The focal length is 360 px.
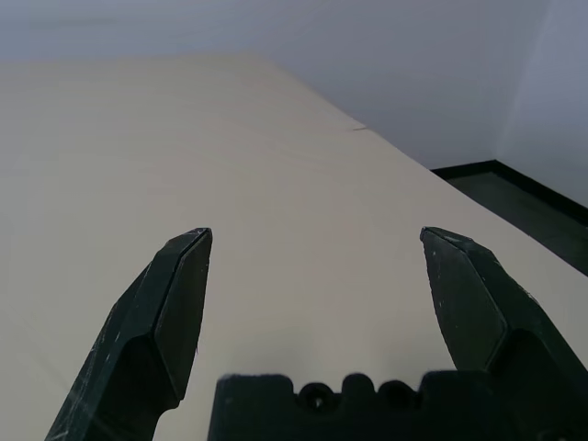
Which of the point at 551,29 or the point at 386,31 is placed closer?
the point at 386,31

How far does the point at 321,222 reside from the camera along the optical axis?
0.912ft

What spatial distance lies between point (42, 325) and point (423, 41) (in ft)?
3.955

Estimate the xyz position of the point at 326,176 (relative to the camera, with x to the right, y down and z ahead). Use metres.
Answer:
(0.036, -0.039, 0.342)

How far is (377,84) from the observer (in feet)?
3.657

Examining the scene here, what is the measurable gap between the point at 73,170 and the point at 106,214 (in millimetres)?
102

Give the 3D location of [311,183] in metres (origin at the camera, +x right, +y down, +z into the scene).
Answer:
(0.022, -0.032, 0.331)

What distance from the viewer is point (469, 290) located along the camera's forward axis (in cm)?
8.8

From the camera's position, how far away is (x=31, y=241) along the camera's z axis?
25.8 cm

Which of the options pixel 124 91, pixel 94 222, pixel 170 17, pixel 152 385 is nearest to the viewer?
pixel 152 385

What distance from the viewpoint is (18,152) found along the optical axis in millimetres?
388

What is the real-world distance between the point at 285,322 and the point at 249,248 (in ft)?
0.230

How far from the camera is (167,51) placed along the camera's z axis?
31.28 inches

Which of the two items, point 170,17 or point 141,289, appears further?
point 170,17

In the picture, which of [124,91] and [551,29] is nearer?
[124,91]

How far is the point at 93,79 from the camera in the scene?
2.144 ft

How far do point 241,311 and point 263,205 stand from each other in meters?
0.115

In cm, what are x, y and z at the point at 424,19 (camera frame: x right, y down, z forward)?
(40.0, -58.0, 104.7)

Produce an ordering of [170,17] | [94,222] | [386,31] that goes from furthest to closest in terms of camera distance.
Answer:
[386,31], [170,17], [94,222]

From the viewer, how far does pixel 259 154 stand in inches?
15.06

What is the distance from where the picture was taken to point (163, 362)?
3.17 inches

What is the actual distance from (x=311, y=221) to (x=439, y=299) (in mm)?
178

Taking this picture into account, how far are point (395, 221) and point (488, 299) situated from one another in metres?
0.204
